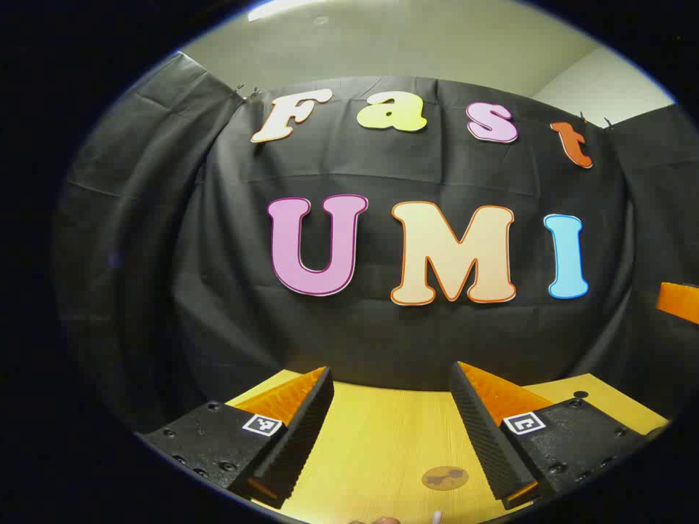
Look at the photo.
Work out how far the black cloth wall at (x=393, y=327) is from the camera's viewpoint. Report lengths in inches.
23.5 in
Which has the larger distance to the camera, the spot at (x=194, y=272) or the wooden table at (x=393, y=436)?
the spot at (x=194, y=272)
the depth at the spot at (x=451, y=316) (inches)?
22.1 in
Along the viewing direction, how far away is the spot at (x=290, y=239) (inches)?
25.5 in
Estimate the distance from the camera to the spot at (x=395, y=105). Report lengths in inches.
25.4 in
